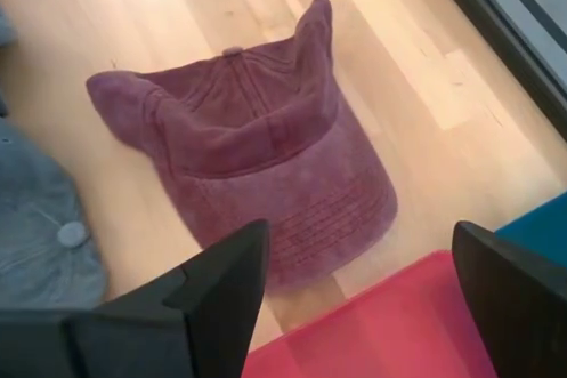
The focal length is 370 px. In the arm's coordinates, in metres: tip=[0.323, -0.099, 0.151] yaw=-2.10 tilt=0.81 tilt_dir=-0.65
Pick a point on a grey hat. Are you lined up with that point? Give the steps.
Grey hat: at (33, 266)
Where the gripper would land if lowered straight down: (312, 307)
Gap right in the picture ≈ -0.179 m
Gap up in the picture ≈ 0.019 m
Picture right, in the arm's axes = (cos(yaw), sin(yaw)) = (cos(-2.10), sin(-2.10)) = (-0.505, -0.863)
Picture up, in the arm's axes = (-sin(yaw), cos(yaw)) = (0.863, -0.505)
Move = gap right × picture right + gap up × picture up = -0.179 × (-0.505, -0.863) + 0.019 × (0.863, -0.505) = (0.107, 0.145) m
Goal = tip + move = (0.323, -0.099) + (0.107, 0.145) = (0.430, 0.046) m
Distance to move = √(0.107² + 0.145²) = 0.180 m
Lined up (within 0.02 m)? 0.180 ≥ 0.02, so no
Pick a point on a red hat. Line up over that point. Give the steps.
Red hat: at (272, 144)
Where the gripper would land if lowered straight down: (312, 307)
Gap right in the picture ≈ -0.034 m
Gap up in the picture ≈ 0.091 m
Picture right, in the arm's axes = (cos(yaw), sin(yaw)) = (cos(-2.10), sin(-2.10)) = (-0.505, -0.863)
Picture up, in the arm's axes = (-sin(yaw), cos(yaw)) = (0.863, -0.505)
Move = gap right × picture right + gap up × picture up = -0.034 × (-0.505, -0.863) + 0.091 × (0.863, -0.505) = (0.096, -0.017) m
Goal = tip + move = (0.323, -0.099) + (0.096, -0.017) = (0.419, -0.116) m
Distance to move = √(0.096² + (-0.017)²) = 0.097 m
Lined up before moving (within 0.02 m)? 0.097 ≥ 0.02, so no
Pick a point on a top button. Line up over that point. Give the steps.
Top button: at (233, 50)
Where the gripper would land if lowered straight down: (312, 307)
Gap right in the picture ≈ -0.074 m
Gap up in the picture ≈ 0.201 m
Picture right, in the arm's axes = (cos(yaw), sin(yaw)) = (cos(-2.10), sin(-2.10)) = (-0.505, -0.863)
Picture up, in the arm's axes = (-sin(yaw), cos(yaw)) = (0.863, -0.505)
Move = gap right × picture right + gap up × picture up = -0.074 × (-0.505, -0.863) + 0.201 × (0.863, -0.505) = (0.211, -0.038) m
Goal = tip + move = (0.323, -0.099) + (0.211, -0.038) = (0.534, -0.137) m
Distance to move = √(0.211² + (-0.038)²) = 0.214 m
Lined up before moving (within 0.02 m)? 0.214 ≥ 0.02, so no
